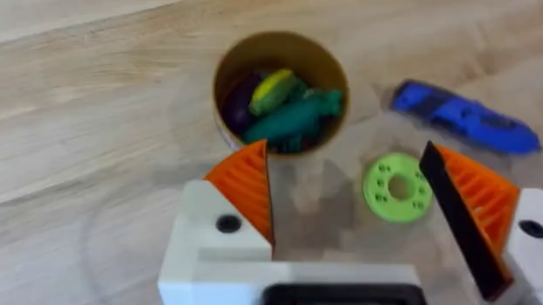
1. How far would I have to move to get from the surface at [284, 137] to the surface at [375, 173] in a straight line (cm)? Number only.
13.4
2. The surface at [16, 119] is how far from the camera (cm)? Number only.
35.9
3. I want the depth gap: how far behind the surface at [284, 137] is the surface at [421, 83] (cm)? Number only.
7.4
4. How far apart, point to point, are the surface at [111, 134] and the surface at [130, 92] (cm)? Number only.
5.7
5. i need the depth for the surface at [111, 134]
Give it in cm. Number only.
37.2
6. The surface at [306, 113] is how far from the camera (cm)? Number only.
34.0
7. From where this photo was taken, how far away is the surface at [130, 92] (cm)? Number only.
38.6
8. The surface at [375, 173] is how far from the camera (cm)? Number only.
39.7
